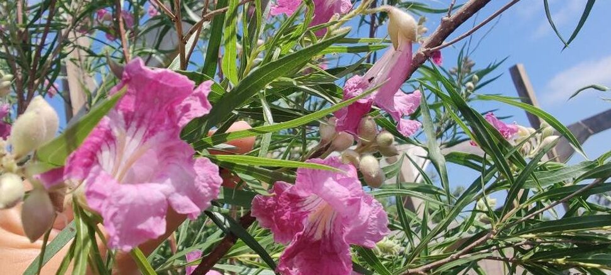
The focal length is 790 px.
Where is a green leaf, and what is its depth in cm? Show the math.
Pixel: (276, 126)
Opposite edges: (193, 147), (376, 88)
Span in the image = √((376 - 193)² + (147 - 88)²) = 192 px
Real span ≈ 7.0 cm
Distance from the camera = focal length × real span / span in the image = 790 × 7.0 / 192 = 28.8 cm
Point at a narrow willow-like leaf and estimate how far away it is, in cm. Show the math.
Pixel: (269, 162)
Opposite edges: (207, 156), (341, 171)
Span in the image = √((341 - 207)² + (171 - 156)²) = 135 px
Real span ≈ 4.9 cm
Distance from the camera = focal length × real span / span in the image = 790 × 4.9 / 135 = 28.7 cm
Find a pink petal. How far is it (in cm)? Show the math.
Pixel: (127, 209)
Opposite edges: (87, 180), (162, 234)
Span in the image = √((162 - 87)² + (234 - 180)²) = 92 px
Real span ≈ 2.7 cm
Distance from the camera = focal length × real span / span in the image = 790 × 2.7 / 92 = 23.2 cm
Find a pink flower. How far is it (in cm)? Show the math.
Pixel: (143, 157)
Opposite edges: (117, 247), (170, 72)
Span in the image = √((170 - 117)² + (247 - 72)²) = 183 px
Real span ≈ 5.8 cm
Distance from the camera = focal length × real span / span in the image = 790 × 5.8 / 183 = 25.0 cm
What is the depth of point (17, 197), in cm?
22.2
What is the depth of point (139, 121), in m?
0.254
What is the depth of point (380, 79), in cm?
32.8
